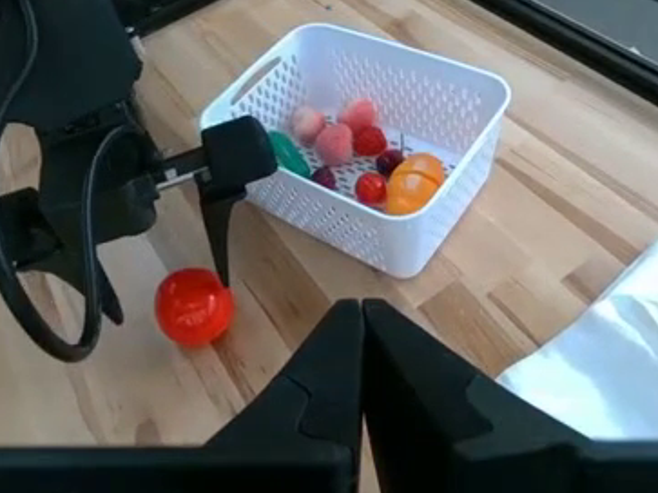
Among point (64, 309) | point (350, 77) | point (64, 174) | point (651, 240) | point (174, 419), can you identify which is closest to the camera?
point (64, 174)

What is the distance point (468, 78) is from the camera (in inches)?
16.83

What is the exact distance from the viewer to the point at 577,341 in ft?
1.219

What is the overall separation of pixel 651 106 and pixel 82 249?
0.459 m

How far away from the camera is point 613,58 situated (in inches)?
20.20

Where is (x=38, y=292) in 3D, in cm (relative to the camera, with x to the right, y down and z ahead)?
(-23.7, 3.8, 47.3)

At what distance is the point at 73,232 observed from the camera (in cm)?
30.2

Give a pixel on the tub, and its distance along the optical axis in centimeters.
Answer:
[435, 140], 47.8 centimeters

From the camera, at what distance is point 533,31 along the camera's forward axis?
569mm

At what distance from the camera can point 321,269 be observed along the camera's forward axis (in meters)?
0.447

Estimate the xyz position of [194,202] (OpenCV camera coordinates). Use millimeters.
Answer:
(-116, -39, 505)

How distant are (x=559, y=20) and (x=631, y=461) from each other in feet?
1.977

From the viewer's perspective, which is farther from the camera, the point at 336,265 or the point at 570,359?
the point at 336,265

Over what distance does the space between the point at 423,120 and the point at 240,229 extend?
0.567 feet

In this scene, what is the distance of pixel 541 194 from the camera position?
18.07 inches

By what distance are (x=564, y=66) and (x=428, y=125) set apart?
165 mm

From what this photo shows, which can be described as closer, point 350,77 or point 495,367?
point 495,367

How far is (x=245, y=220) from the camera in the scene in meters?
0.485
